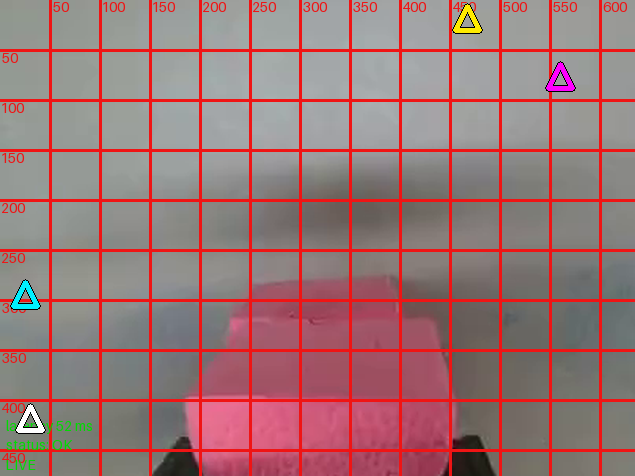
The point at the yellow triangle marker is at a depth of twenty-six centimetres.
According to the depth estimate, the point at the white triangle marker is twenty-nine centimetres from the camera.
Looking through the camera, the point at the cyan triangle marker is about twenty-eight centimetres away.
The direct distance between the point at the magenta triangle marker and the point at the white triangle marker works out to twenty-nine centimetres.
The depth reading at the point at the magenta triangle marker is twenty-six centimetres.
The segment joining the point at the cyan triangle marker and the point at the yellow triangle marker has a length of twenty-three centimetres.
